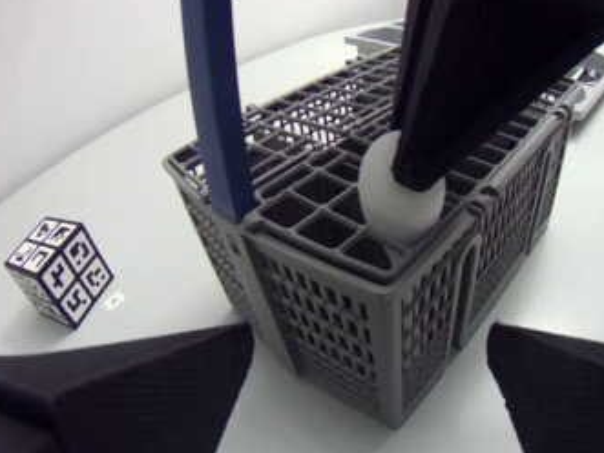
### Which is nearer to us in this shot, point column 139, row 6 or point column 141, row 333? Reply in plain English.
Point column 141, row 333 is closer to the camera.

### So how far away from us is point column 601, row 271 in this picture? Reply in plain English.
Depth: 23.7 centimetres.

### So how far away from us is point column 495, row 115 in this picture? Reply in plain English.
It's roughly 10.0 centimetres from the lens.

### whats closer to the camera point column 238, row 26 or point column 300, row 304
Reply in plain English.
Point column 300, row 304 is closer.

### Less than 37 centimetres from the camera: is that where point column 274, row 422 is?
Yes

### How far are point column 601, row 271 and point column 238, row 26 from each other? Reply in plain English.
Around 71.4 centimetres.

